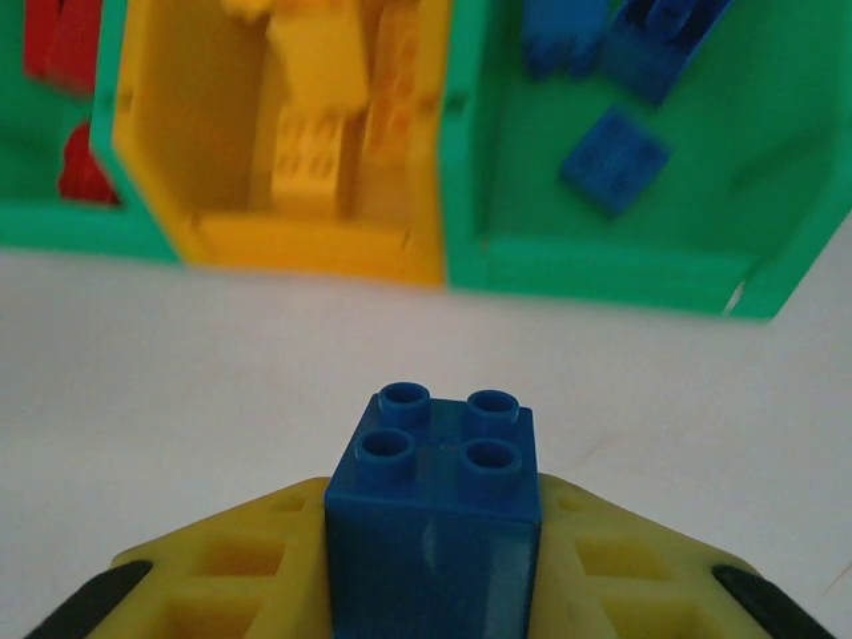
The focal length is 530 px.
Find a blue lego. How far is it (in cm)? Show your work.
Pixel: (433, 499)
Opposite edges: (325, 510), (541, 510)
Size in the image = 541 − 325 = 216 px
Actual size ≈ 3.2 cm
Distance from the camera = focal length × actual size / size in the image = 530 × 3.2 / 216 = 7.9 cm
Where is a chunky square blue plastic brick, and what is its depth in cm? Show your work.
Pixel: (617, 159)
Opposite edges: (589, 196), (638, 130)
Size in the image = √((638 − 589)² + (196 − 130)²) = 82 px
Actual size ≈ 3.1 cm
Distance from the camera = focal length × actual size / size in the image = 530 × 3.1 / 82 = 20.0 cm
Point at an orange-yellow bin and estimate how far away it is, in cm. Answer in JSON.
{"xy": [264, 165], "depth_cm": 26.2}
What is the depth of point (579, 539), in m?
0.070
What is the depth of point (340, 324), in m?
0.256
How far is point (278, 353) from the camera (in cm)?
26.3
